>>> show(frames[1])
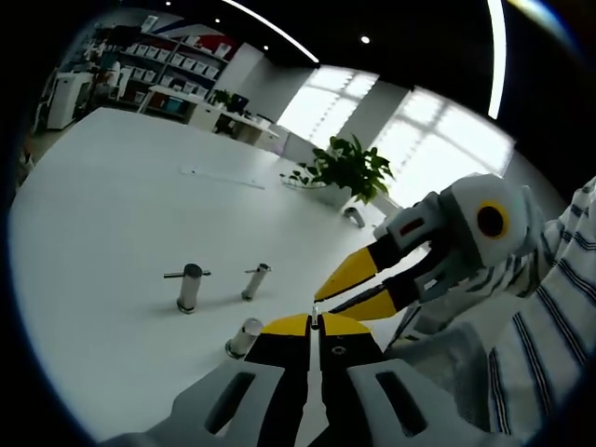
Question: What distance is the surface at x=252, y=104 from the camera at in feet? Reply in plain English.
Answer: The camera depth at the surface at x=252, y=104 is 15.6 ft.

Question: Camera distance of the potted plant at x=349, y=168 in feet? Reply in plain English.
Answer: In this image, the depth of the potted plant at x=349, y=168 is roughly 2.9 ft.

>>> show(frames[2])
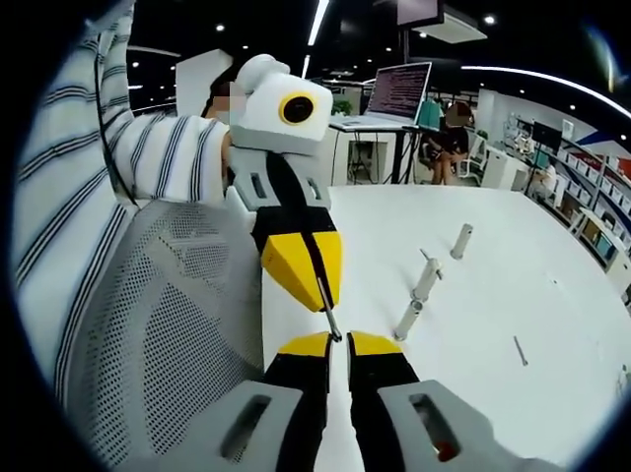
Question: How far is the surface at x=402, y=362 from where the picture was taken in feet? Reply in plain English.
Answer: Measured from the camera, the surface at x=402, y=362 is 0.2 ft away.

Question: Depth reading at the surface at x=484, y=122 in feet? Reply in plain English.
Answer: The z-distance from the camera to the surface at x=484, y=122 is 12.2 ft.

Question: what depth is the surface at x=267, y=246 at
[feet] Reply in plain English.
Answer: The surface at x=267, y=246 sits 0.4 ft from the camera.

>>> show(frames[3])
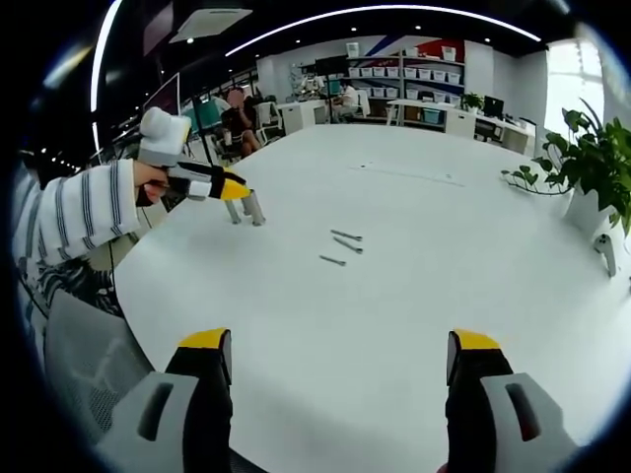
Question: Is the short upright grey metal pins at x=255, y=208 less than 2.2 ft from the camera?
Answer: yes

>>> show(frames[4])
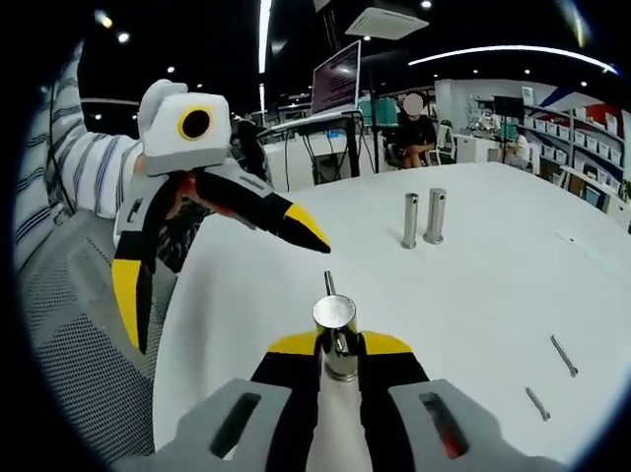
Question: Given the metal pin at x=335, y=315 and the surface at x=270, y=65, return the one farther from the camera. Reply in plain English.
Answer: Of the metal pin at x=335, y=315 and the surface at x=270, y=65, the camera is farther from the surface at x=270, y=65.

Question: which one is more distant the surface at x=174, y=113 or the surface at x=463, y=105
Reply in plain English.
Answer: Of the surface at x=174, y=113 and the surface at x=463, y=105, the one with the larger depth is the surface at x=463, y=105.

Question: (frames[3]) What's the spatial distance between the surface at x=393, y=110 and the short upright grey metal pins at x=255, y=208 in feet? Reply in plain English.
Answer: Taking depth into account, the surface at x=393, y=110 and the short upright grey metal pins at x=255, y=208 are 10.2 ft apart.

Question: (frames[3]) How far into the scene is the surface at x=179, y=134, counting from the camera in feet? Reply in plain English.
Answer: The z-distance from the camera to the surface at x=179, y=134 is 0.6 ft.

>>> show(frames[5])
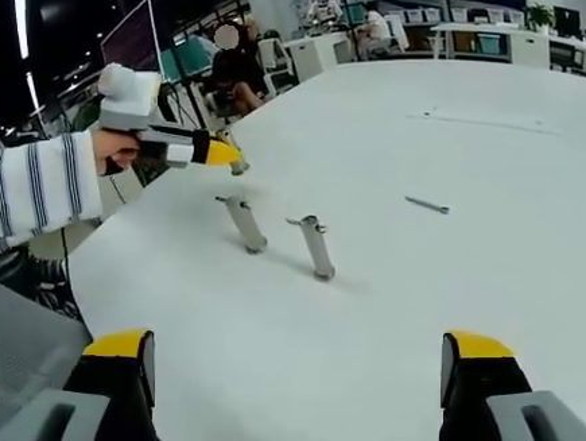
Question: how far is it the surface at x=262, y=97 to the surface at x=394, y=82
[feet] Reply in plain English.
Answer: From the surface at x=262, y=97 to the surface at x=394, y=82 it is 6.0 ft.

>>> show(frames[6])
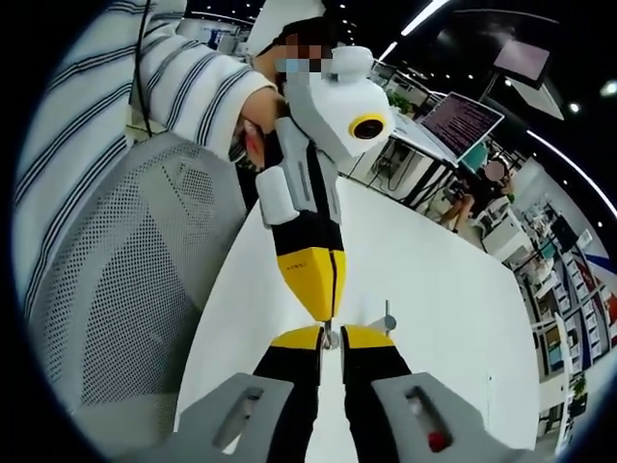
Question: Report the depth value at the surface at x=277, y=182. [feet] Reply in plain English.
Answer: The distance from the camera to the surface at x=277, y=182 is 0.4 ft.

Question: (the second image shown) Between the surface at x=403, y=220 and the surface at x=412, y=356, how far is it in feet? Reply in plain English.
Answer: The straight-line distance between the surface at x=412, y=356 and the surface at x=403, y=220 is 1.0 ft.

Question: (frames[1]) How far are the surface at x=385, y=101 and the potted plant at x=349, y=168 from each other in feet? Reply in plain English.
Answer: The distance of the surface at x=385, y=101 from the potted plant at x=349, y=168 is about 8.3 ft.

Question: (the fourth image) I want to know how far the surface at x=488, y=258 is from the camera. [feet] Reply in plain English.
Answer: Relative to the camera, the surface at x=488, y=258 sits at a depth of 0.6 ft.

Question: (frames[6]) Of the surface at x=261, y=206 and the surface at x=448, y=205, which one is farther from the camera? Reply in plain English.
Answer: Measured from the camera, the farther of the surface at x=448, y=205 and the surface at x=261, y=206 is the surface at x=448, y=205.

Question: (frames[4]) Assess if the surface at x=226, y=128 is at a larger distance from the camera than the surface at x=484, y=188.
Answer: no

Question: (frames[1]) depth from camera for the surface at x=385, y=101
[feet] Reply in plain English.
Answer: From the lens, the surface at x=385, y=101 is about 8.1 ft away.

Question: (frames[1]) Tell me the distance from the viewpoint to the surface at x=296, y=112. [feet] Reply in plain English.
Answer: The surface at x=296, y=112 is at a depth of 12.4 ft.

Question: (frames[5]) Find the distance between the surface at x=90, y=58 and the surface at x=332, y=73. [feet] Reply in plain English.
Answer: The surface at x=332, y=73 lies at a distance from the surface at x=90, y=58 of about 17.7 ft.

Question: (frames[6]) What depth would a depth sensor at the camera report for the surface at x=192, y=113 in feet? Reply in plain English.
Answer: From the lens, the surface at x=192, y=113 is about 0.4 ft away.

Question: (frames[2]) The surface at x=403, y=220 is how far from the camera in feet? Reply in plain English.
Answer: The distance from the camera to the surface at x=403, y=220 is 1.4 ft.

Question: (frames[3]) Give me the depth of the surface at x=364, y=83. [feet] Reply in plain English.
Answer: The distance between the camera and the surface at x=364, y=83 comes out to 13.5 ft.

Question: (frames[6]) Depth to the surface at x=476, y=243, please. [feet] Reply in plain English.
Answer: Seen from the camera, the surface at x=476, y=243 lies at a depth of 8.1 ft.

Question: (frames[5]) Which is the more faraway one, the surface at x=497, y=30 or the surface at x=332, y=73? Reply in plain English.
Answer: Of the surface at x=497, y=30 and the surface at x=332, y=73, the one with the larger depth is the surface at x=497, y=30.

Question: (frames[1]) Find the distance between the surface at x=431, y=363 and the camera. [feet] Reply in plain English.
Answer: From the lens, the surface at x=431, y=363 is about 0.7 ft away.

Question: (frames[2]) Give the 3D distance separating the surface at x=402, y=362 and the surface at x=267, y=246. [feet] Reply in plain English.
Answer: Measured point to point, the surface at x=402, y=362 and the surface at x=267, y=246 are 0.3 ft apart.

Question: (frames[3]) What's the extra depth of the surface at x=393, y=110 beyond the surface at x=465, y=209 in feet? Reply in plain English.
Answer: The distance from the camera to the surface at x=393, y=110 exceeds that to the surface at x=465, y=209 by 7.3 ft.

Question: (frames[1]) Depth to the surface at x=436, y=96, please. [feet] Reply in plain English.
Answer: From the lens, the surface at x=436, y=96 is about 6.6 ft away.

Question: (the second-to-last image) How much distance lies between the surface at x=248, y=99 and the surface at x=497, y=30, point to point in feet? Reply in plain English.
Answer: The segment joining the surface at x=248, y=99 and the surface at x=497, y=30 has a length of 8.2 ft.

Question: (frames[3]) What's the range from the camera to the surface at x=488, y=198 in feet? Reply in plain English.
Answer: As far as I can tell, the surface at x=488, y=198 is 1.2 ft from the camera.

